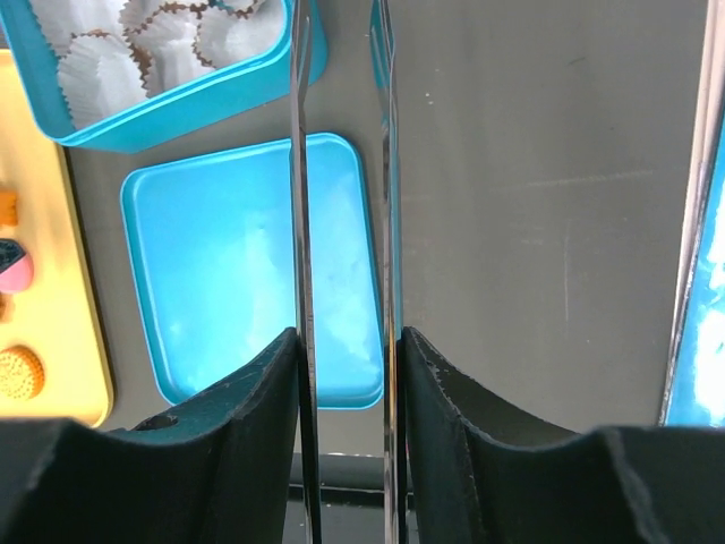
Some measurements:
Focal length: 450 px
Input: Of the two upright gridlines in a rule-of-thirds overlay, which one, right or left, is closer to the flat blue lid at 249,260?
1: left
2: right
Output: 1
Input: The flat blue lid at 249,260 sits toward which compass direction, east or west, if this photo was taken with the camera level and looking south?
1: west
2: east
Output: 2
